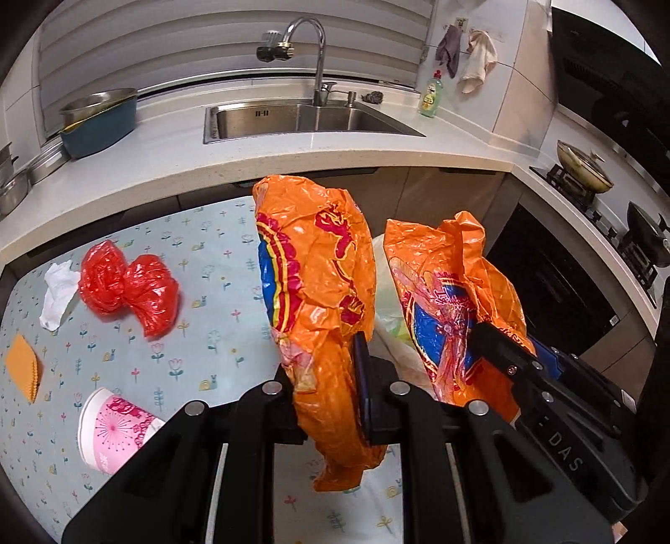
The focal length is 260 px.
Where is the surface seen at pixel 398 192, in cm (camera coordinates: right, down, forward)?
(15.8, -19.8, 61.4)

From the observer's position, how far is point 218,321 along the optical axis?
0.826ft

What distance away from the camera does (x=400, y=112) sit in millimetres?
844

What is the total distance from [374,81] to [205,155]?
0.932 m

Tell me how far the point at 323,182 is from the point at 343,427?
1.584 feet

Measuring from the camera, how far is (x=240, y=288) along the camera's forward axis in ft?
0.936

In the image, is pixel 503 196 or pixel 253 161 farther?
pixel 503 196

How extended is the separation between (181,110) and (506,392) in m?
1.036

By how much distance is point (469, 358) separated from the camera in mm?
136

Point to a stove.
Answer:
(590, 211)

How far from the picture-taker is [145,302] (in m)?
0.211

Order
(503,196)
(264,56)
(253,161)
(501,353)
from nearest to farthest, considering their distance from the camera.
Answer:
(501,353) → (253,161) → (264,56) → (503,196)

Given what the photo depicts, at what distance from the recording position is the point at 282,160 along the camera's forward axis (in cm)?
41.1

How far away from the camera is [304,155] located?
0.423 meters

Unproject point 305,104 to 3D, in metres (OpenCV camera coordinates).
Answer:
(-0.107, -0.590, 0.769)

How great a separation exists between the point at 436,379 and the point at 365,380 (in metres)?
0.069

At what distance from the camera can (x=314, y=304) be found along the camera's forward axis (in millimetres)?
80
